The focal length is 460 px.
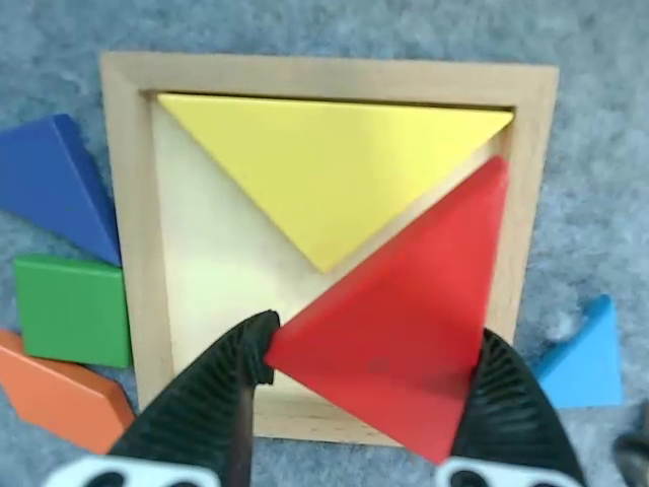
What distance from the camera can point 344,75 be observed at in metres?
0.12

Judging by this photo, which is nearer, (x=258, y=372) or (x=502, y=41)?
(x=258, y=372)

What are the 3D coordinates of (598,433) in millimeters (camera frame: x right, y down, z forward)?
(91, 66, 159)

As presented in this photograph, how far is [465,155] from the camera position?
5.01 inches

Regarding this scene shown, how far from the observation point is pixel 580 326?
14.5 cm

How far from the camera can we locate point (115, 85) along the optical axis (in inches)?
5.06

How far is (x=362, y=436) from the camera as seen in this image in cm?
15.5

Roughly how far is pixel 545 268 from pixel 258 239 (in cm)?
9.1

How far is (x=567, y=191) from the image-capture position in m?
0.14

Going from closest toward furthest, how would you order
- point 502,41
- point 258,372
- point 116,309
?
point 258,372 → point 502,41 → point 116,309

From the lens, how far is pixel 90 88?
137mm

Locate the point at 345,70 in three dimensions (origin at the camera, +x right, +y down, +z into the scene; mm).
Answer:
(3, -46, 123)

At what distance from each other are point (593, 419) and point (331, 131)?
13.2 centimetres

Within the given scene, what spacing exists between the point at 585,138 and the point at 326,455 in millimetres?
137

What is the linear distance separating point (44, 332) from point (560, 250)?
16.9 cm

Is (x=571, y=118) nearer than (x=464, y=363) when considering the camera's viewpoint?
No

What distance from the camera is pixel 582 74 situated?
12.7cm

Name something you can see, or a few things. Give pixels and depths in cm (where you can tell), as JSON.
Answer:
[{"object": "square wooden tray", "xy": [126, 202], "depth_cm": 13.9}, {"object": "light blue triangle", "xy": [583, 354], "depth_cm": 14.1}, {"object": "large yellow triangle", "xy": [326, 167], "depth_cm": 13.1}, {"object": "large red triangle", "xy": [405, 305]}]
